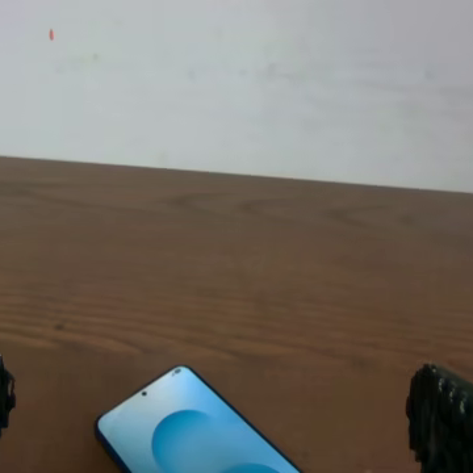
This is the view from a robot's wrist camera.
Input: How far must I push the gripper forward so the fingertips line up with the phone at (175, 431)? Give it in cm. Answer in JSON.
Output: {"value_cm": 11}
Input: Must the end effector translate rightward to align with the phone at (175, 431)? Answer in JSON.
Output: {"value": false}
